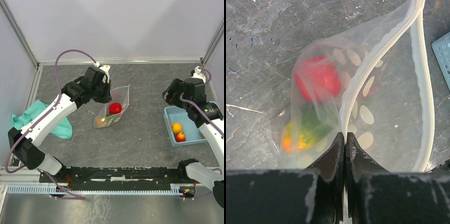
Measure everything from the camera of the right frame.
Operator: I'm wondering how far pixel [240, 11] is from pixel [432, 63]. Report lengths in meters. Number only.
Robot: 0.402
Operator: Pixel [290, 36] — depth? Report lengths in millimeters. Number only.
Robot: 337
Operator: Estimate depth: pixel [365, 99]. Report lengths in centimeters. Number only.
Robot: 38.4
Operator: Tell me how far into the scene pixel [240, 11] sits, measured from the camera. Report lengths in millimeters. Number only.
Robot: 315
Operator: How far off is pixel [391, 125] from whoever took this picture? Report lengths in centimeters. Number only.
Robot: 40.4
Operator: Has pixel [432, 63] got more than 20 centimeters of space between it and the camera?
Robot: yes
